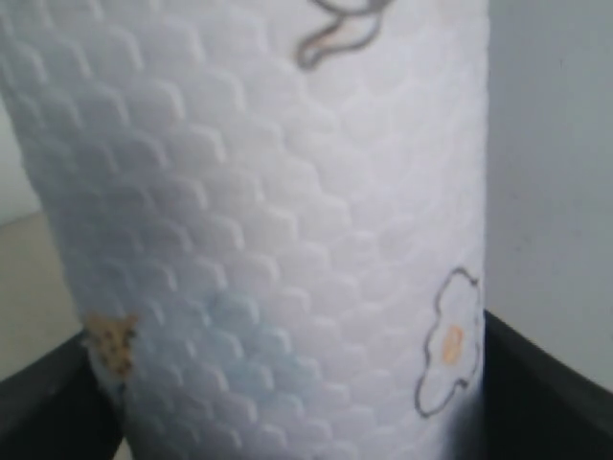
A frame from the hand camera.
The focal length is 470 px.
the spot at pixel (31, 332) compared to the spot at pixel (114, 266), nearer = spot at pixel (114, 266)
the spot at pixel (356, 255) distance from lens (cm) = 6
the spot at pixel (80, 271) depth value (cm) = 7
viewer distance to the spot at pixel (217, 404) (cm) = 6
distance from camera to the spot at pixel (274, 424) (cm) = 7
